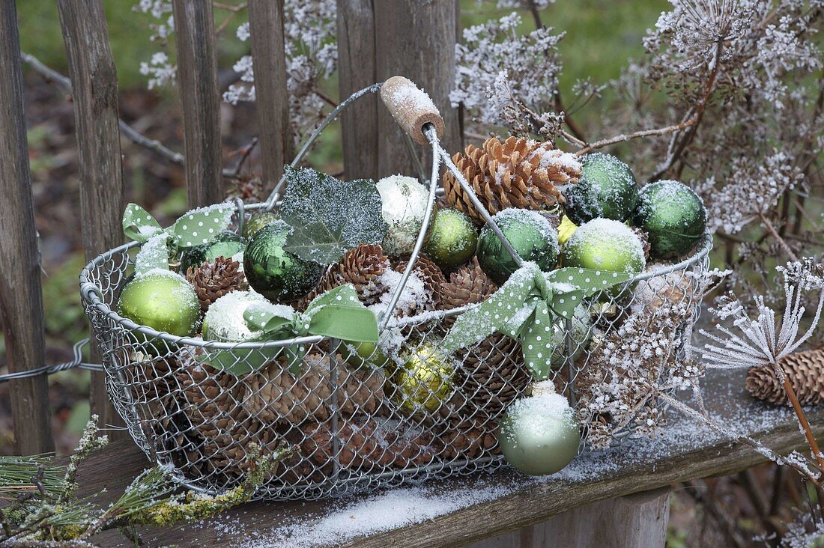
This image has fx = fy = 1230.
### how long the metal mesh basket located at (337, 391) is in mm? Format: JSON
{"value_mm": 426}

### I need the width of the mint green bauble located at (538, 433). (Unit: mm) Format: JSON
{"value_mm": 60}

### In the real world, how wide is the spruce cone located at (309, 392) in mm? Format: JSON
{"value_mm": 45}

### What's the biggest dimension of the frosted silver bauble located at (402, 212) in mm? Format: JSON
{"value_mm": 62}

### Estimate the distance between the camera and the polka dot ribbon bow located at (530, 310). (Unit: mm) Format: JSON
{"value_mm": 876}

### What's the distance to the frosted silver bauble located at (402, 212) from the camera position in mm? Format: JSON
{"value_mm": 964}

